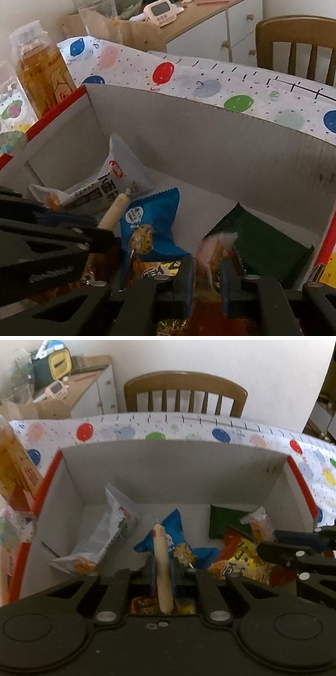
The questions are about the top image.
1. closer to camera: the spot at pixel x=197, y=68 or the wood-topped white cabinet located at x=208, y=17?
Of the spot at pixel x=197, y=68 and the wood-topped white cabinet located at x=208, y=17, the camera is closer to the spot at pixel x=197, y=68.
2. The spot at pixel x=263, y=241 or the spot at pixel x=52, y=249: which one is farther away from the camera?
For the spot at pixel x=263, y=241 versus the spot at pixel x=52, y=249, the deeper object is the spot at pixel x=263, y=241.
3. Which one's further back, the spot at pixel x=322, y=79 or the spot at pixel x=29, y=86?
Of the two, the spot at pixel x=322, y=79 and the spot at pixel x=29, y=86, the farther is the spot at pixel x=322, y=79.
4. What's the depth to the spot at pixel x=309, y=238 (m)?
The photo places the spot at pixel x=309, y=238 at a depth of 0.229 metres.
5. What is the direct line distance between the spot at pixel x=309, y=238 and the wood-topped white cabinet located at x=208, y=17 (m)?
Taking depth into account, the spot at pixel x=309, y=238 and the wood-topped white cabinet located at x=208, y=17 are 0.621 metres apart.
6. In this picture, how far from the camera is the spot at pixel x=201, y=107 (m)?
From where the picture was taken, the spot at pixel x=201, y=107 is about 0.226 metres away.
